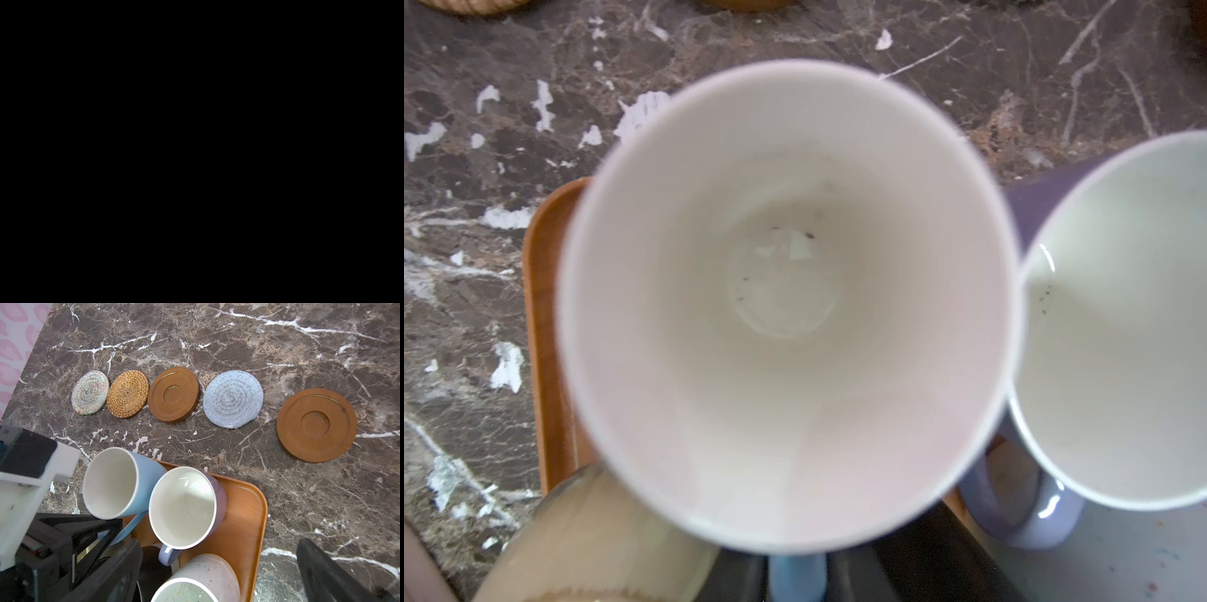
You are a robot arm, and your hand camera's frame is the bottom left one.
the light blue cup at <115, 481> lateral position vs fingertips (centimeters; positive means left)	+14.5
depth reading for the tray at <247, 510> (centimeters)	25.8
TCP to the lavender cup at <187, 507> along tool axis (centimeters)	14.8
the tray at <247, 510> lateral side	right
the lavender cup at <187, 507> lateral side	left
fingertips to the light blue cup at <115, 481> along approach axis (centimeters)	13.8
